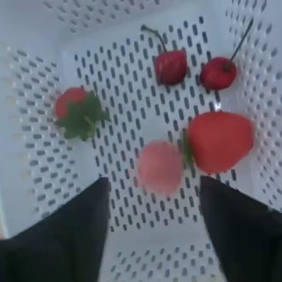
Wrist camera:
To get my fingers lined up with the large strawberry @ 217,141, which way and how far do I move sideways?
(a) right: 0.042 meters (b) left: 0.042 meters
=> a
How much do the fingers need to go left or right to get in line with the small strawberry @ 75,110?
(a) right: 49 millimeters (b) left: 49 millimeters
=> b
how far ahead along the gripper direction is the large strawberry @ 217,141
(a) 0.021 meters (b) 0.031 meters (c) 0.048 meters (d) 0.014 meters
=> c
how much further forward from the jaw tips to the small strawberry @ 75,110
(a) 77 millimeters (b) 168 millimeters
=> a
